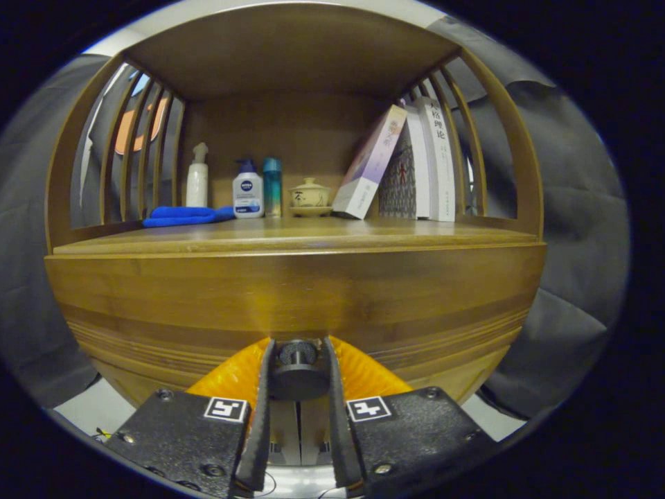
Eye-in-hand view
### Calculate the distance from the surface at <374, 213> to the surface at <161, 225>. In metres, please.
Estimated: 0.427 metres.

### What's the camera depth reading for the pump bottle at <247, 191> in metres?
Somewhere near 0.406 metres.

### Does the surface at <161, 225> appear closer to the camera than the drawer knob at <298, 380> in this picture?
nope

